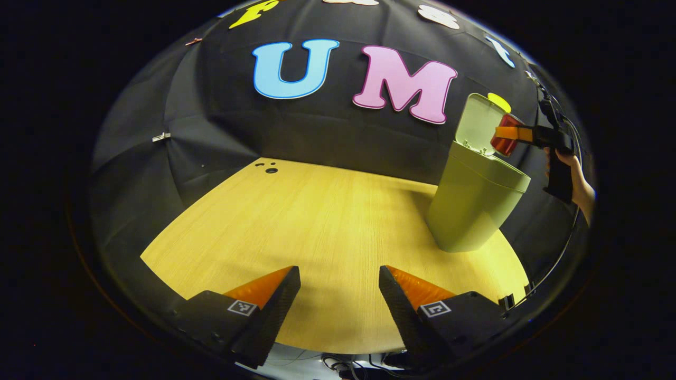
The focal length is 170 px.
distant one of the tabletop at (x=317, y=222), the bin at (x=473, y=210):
The tabletop.
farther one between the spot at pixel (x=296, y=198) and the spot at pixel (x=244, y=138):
The spot at pixel (x=244, y=138).
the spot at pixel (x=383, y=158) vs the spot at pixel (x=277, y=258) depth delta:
35.4 cm.
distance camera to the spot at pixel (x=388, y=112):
52.6 cm.
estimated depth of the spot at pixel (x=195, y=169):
58.0 cm.
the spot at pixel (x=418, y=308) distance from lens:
7.1 cm.
